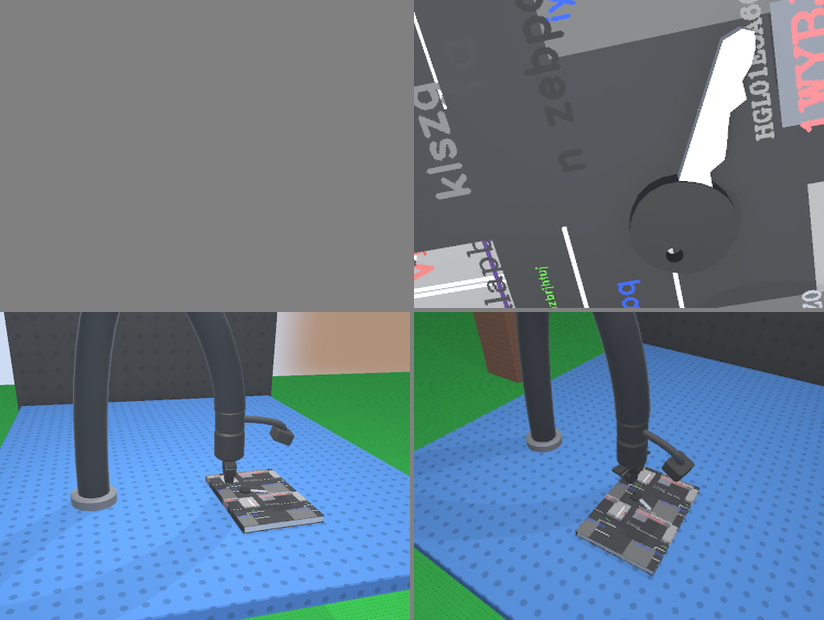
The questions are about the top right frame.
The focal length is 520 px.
Find the distance between the book @ (570, 81) and the key @ (692, 192). In mm, please. Return JSON.
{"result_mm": 35}
Find the distance between the spot at pixel (621, 230) and the spot at pixel (581, 119). In mm, please. Return JSON.
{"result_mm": 29}
Find the distance between the spot at pixel (639, 161) and the spot at pixel (555, 24). In mm, please. Return JSON.
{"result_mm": 35}
Find the distance between the spot at pixel (441, 174) and the spot at pixel (486, 292). In mm, please. Return JSON.
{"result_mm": 33}
